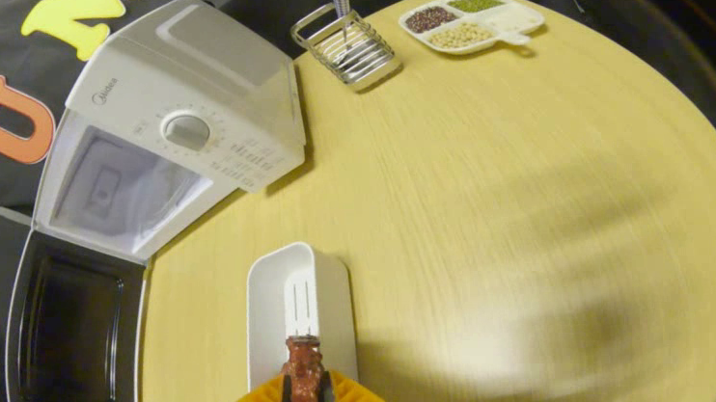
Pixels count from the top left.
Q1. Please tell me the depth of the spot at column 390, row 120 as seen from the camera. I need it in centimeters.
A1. 30.7

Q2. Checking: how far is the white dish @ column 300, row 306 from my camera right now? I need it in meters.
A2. 0.226

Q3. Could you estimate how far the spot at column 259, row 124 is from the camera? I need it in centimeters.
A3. 26.6

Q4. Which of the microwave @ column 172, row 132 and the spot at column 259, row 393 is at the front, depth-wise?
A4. spot at column 259, row 393

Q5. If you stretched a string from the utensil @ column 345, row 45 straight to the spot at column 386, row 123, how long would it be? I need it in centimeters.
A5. 15.5

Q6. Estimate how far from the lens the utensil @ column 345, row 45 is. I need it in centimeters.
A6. 35.7

